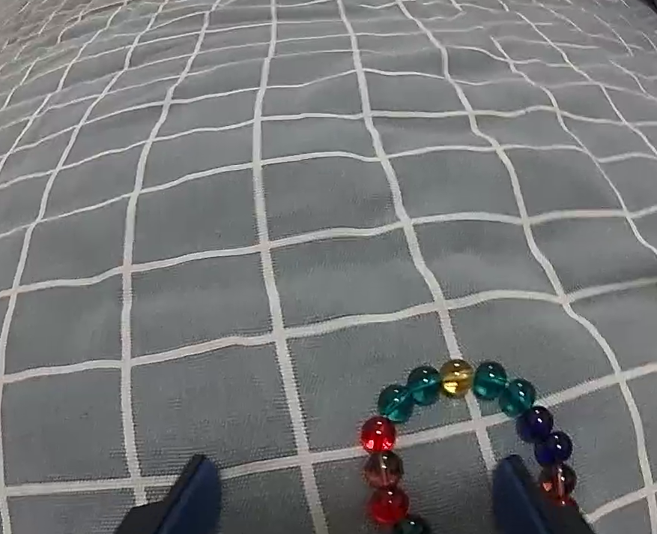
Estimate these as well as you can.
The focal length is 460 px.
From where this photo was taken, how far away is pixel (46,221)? 168 mm
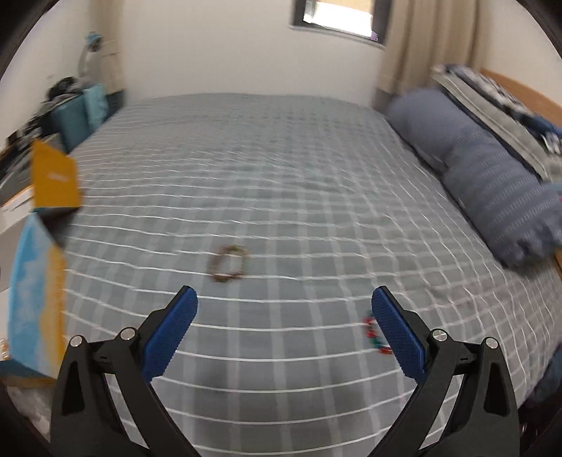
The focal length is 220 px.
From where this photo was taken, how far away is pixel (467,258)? 325 mm
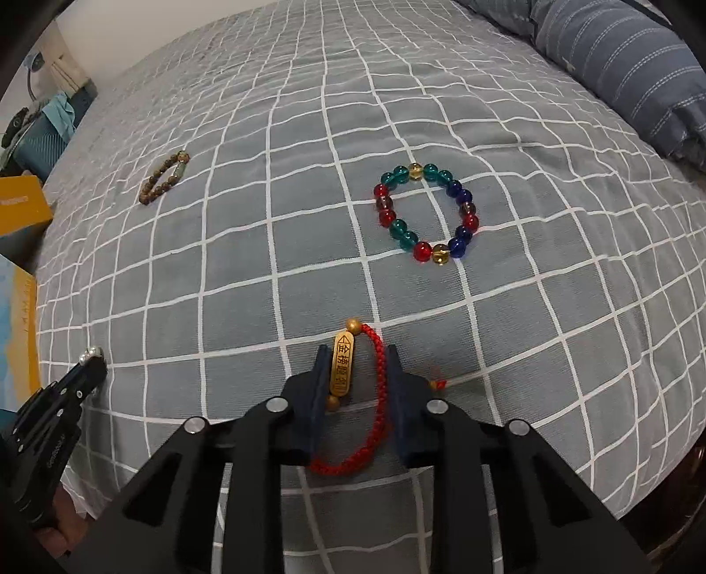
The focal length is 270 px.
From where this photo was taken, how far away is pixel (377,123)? 185 mm
